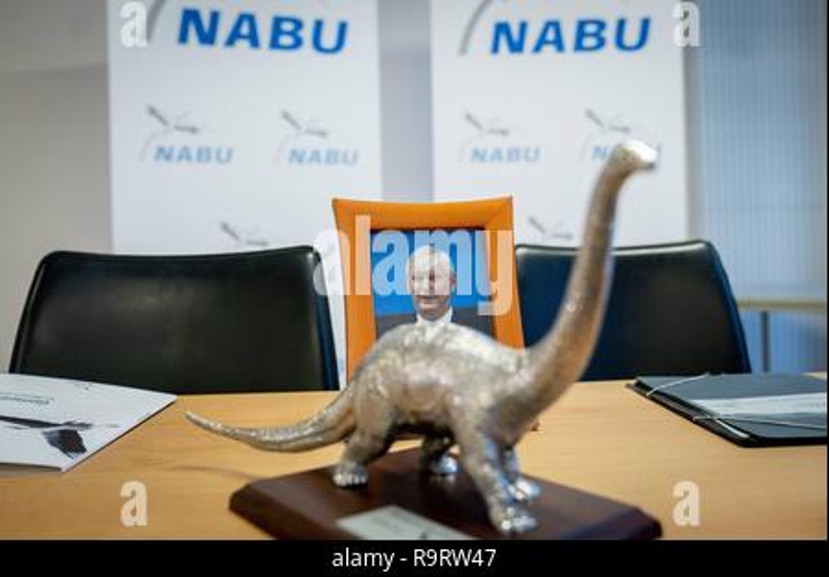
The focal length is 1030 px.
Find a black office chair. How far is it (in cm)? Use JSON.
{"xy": [179, 321], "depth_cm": 160.1}
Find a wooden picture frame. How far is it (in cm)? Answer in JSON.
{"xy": [420, 220], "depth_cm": 99.2}
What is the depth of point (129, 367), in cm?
158.3
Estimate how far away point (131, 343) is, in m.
1.592
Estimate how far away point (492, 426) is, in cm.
75.6
